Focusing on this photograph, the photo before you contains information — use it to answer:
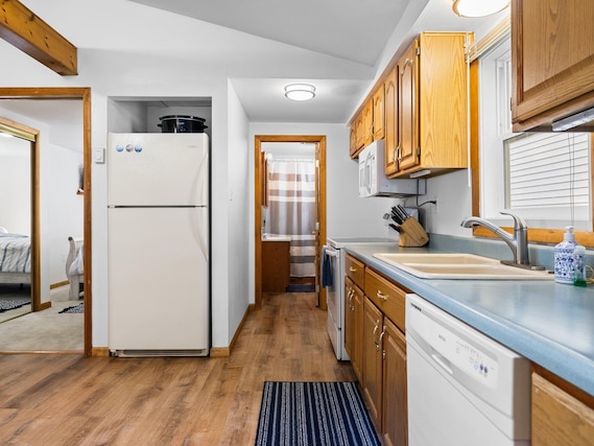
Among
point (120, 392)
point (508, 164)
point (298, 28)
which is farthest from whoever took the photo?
point (298, 28)

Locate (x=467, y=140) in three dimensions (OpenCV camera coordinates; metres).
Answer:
(0.95, -0.46, 2.18)

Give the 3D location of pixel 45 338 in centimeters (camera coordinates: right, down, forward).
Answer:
(-221, 102, 344)

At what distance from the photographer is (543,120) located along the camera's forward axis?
1.11 m

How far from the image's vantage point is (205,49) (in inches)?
120

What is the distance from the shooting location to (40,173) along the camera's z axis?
4.56 metres

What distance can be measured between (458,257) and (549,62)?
1.18m

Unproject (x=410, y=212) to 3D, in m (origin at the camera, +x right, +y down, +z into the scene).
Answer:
(0.88, -0.08, 3.02)

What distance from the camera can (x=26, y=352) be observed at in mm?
3051

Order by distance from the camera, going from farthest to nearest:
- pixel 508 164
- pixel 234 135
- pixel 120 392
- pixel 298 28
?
pixel 234 135
pixel 298 28
pixel 120 392
pixel 508 164

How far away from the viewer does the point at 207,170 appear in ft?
9.72

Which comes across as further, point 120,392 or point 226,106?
point 226,106

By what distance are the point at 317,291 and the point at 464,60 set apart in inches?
123

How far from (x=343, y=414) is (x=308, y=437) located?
29 centimetres

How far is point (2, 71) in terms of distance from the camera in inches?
119

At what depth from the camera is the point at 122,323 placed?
116 inches

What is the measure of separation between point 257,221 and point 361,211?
1.22 m

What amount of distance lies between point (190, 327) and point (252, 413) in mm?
1019

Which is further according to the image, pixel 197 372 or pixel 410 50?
pixel 197 372

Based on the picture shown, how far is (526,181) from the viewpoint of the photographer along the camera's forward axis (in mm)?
1880

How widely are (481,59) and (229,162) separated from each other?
6.10ft

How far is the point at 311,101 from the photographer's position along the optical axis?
3.67 m

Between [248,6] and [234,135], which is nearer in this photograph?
[248,6]
